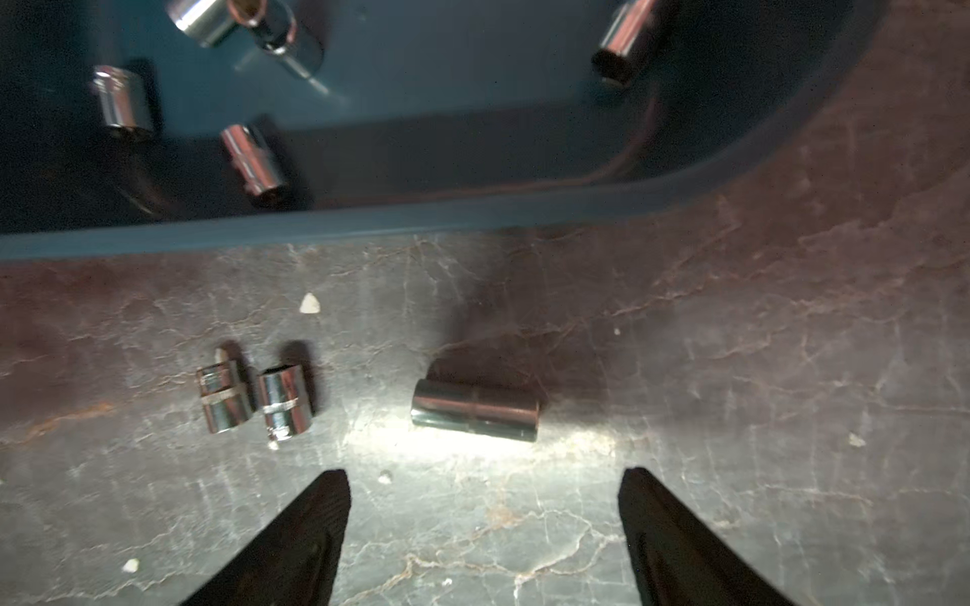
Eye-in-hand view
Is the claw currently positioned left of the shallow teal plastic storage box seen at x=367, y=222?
No.

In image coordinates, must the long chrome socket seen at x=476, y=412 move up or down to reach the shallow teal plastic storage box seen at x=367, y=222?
Up.

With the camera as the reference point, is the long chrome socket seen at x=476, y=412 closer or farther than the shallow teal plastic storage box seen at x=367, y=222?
Farther.

